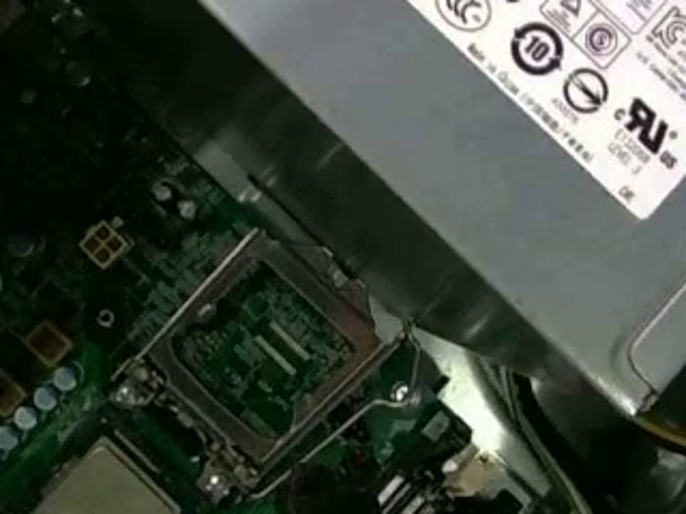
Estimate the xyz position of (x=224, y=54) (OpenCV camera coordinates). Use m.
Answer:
(-0.018, -0.030, 0.122)

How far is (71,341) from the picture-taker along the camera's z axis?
0.239 m

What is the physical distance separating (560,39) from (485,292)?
3.5 centimetres

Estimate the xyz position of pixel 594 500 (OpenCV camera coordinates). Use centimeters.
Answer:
(7.2, 6.9, 25.8)

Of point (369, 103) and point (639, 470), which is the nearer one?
point (369, 103)

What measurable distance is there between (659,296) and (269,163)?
105 mm

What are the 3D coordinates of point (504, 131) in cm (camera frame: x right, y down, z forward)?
(2.1, -1.6, 11.0)

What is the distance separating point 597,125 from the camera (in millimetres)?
111

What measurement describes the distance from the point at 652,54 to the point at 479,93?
24mm

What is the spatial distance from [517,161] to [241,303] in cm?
14.9

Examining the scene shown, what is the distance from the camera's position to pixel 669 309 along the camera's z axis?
0.113 m

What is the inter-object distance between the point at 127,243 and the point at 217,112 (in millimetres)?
68

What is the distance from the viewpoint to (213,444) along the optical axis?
0.240 meters

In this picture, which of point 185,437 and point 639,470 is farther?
point 639,470

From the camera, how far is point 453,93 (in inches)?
4.29

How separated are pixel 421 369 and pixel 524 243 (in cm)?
15.5

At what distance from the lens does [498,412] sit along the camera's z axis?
26.4 centimetres

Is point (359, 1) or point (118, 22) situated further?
point (118, 22)

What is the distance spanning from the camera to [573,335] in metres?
0.111

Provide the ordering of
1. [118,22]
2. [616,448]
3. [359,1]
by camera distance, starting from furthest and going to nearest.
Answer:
[616,448]
[118,22]
[359,1]

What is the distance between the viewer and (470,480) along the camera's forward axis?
0.240 metres

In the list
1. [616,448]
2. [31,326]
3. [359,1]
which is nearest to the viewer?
[359,1]

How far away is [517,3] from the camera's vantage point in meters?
0.110
